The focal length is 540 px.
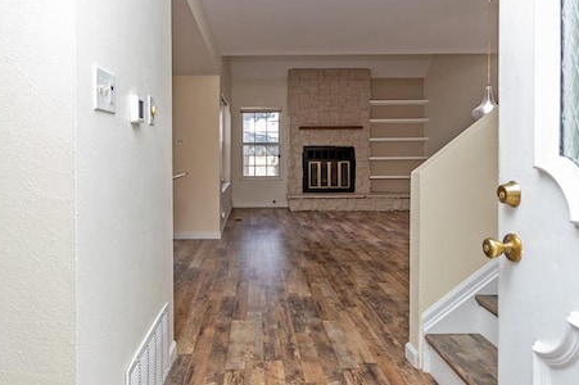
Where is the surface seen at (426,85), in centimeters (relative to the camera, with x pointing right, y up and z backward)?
(278, 217, -1072)

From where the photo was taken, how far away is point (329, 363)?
8.48 feet

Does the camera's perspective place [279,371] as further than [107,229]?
Yes

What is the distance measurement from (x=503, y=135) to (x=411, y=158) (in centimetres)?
991

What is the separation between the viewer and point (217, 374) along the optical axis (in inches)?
97.9

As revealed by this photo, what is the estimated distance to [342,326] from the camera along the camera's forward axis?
3.16 metres

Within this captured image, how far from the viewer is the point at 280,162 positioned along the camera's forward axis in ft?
35.9

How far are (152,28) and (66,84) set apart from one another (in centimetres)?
108

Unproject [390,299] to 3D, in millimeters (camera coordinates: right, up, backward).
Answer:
(720, -759, -3760)

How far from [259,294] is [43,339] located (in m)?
2.76

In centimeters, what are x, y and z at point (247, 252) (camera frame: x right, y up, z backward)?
(-45, -64, -579)

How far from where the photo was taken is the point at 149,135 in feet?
7.21

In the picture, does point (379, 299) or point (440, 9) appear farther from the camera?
point (440, 9)

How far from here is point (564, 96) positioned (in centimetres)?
99

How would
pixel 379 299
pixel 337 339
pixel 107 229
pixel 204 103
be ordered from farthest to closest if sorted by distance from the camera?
pixel 204 103 → pixel 379 299 → pixel 337 339 → pixel 107 229

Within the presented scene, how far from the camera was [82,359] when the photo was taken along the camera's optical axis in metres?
1.30

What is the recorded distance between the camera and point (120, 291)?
5.47ft

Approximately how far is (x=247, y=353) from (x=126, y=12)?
173 cm

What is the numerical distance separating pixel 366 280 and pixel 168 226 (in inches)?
84.4

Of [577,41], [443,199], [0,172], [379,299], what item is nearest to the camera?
[577,41]

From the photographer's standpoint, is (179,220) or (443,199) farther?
(179,220)

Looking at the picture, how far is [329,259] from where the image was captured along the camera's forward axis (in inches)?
211

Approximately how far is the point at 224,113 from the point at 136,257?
705 centimetres
